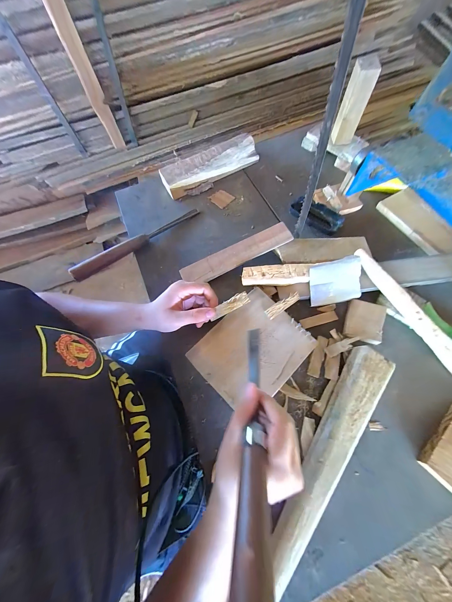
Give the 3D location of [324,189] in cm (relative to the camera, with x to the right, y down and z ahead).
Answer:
(21.9, -24.7, 47.8)

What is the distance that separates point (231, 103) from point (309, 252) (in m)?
1.169

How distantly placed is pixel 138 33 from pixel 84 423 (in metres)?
1.452

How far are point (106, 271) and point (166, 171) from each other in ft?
3.164

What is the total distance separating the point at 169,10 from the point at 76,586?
159.7 cm

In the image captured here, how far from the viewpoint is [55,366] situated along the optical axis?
8.41 inches

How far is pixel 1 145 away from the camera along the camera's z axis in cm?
100.2

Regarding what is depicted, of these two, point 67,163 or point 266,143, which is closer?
point 266,143

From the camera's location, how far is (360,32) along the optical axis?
0.988 meters

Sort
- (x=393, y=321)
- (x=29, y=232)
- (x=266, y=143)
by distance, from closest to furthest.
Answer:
(x=393, y=321), (x=266, y=143), (x=29, y=232)

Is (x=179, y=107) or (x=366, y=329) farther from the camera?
(x=179, y=107)

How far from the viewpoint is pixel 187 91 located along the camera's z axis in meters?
1.041

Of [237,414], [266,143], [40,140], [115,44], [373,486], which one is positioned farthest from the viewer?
[40,140]

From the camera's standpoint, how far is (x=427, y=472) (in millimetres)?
298

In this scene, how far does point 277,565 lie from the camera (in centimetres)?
24.8

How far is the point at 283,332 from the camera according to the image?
36.6 centimetres

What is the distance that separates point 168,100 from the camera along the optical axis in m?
1.054

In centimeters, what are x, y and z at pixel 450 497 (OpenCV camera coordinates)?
(29.9, 26.2, 28.6)

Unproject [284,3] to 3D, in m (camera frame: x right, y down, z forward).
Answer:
(0.245, -1.249, 0.902)

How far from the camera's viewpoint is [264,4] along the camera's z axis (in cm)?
90.9

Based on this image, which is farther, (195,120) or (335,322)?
(195,120)

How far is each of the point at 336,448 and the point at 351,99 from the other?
628 millimetres

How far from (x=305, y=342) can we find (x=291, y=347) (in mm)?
25
